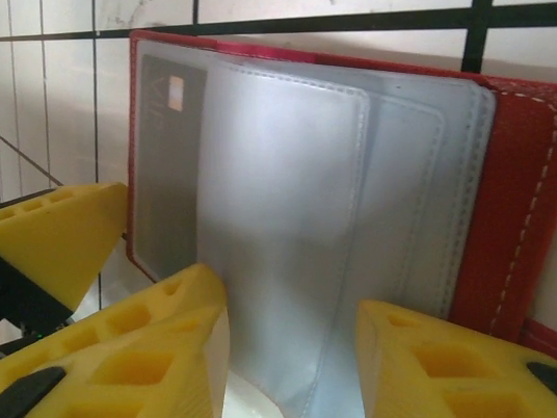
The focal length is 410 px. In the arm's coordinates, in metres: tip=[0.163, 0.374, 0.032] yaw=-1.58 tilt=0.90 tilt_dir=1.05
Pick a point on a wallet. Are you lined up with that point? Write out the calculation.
Wallet: pixel (332, 183)
Where the gripper would land if lowered straight down: (322, 311)
Gap right in the image ~ 0.005 m
Gap up in the image ~ 0.031 m
Image right, in the arm's axes = (cos(yaw), sin(yaw)) = (cos(-1.58), sin(-1.58)) = (-0.009, -1.000)
Image up, in the arm's axes = (-sin(yaw), cos(yaw)) = (1.000, -0.009)
Move = gap right * image right + gap up * image up = 0.005 * (-0.009, -1.000) + 0.031 * (1.000, -0.009) = (0.031, -0.005) m
Goal = tip + move = (0.163, 0.374) + (0.031, -0.005) = (0.194, 0.369) m
Distance to move = sqrt(0.031**2 + (-0.005)**2) = 0.031 m
Lined up (within 0.02 m)? 0.031 >= 0.02, so no
